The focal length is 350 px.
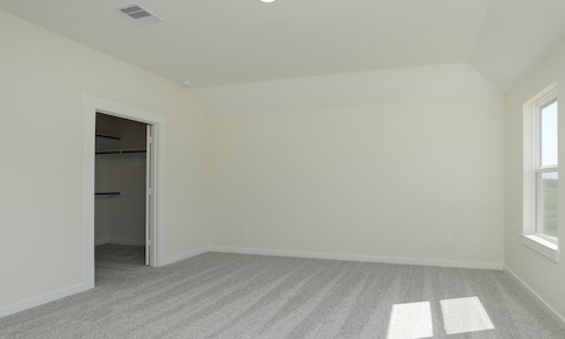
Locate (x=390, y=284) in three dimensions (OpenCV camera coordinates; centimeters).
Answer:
(122, 130, 379)

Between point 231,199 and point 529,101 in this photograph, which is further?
point 231,199

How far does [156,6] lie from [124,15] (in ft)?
1.23

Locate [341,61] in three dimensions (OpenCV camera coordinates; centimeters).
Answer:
(70, -127, 409)

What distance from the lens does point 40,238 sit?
3436 millimetres

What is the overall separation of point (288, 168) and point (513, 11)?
3586 millimetres

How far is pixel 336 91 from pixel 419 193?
1.86 metres

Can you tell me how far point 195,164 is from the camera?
567cm

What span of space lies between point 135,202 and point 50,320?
3.83 metres

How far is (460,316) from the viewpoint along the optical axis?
2.80 meters

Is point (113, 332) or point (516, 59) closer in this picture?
point (113, 332)

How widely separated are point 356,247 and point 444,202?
142 centimetres

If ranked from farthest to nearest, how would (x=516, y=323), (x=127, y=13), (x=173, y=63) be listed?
(x=173, y=63)
(x=127, y=13)
(x=516, y=323)

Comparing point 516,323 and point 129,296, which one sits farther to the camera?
point 129,296

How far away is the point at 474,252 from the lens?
444cm

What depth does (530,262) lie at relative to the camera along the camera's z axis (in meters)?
3.26

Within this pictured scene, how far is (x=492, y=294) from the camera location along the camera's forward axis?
3347 millimetres

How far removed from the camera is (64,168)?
12.1 ft

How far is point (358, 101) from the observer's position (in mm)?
5042

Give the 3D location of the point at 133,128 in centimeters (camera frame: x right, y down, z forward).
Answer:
(-276, -75, 677)

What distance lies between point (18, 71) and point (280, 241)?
3795mm

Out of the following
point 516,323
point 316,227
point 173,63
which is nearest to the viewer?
point 516,323

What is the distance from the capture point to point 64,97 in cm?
369
